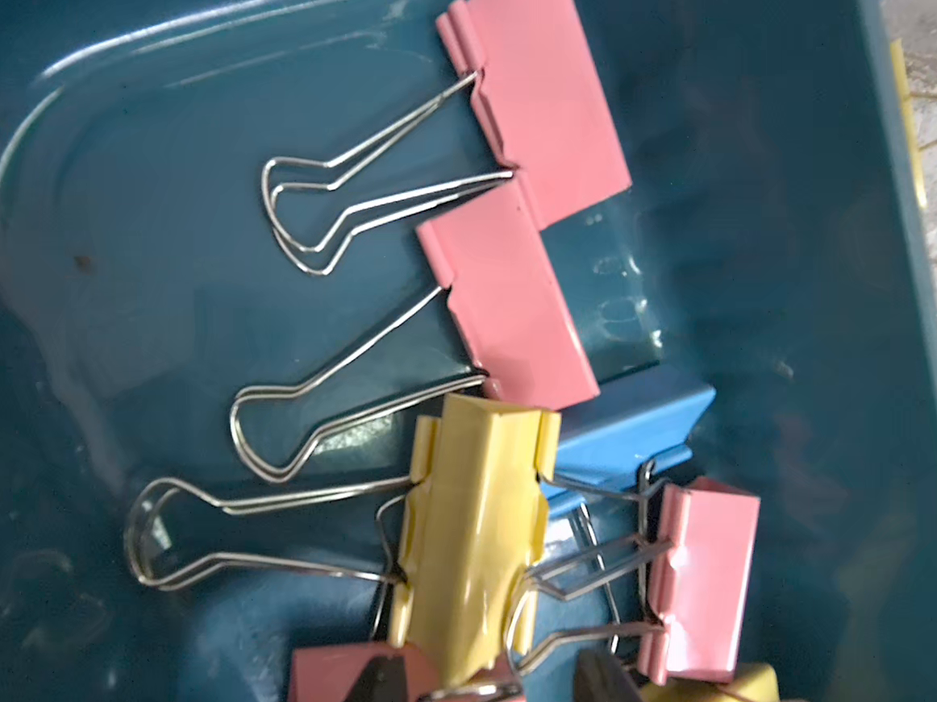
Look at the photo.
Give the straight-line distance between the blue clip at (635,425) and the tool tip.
0.07 m
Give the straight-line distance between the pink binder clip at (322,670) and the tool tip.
0.04 m
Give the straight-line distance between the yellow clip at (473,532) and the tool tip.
0.02 m
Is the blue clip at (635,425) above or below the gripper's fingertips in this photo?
above
